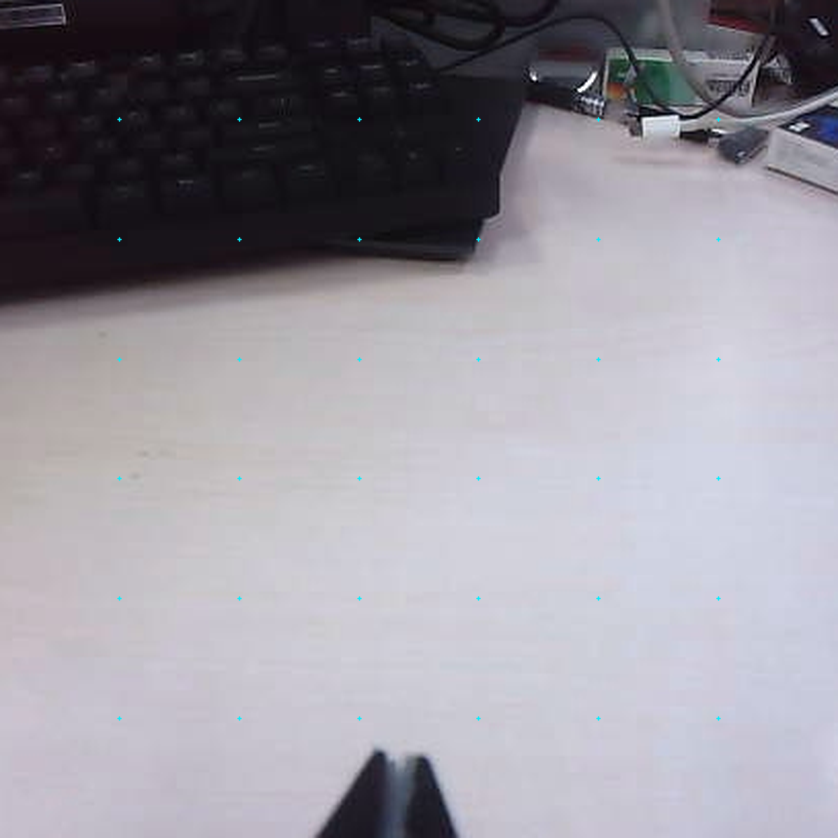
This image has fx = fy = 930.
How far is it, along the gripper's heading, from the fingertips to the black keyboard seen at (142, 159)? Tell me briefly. The black keyboard seen at (142, 159) is 0.320 m ahead.
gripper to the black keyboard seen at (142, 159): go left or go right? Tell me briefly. Left, that's it.
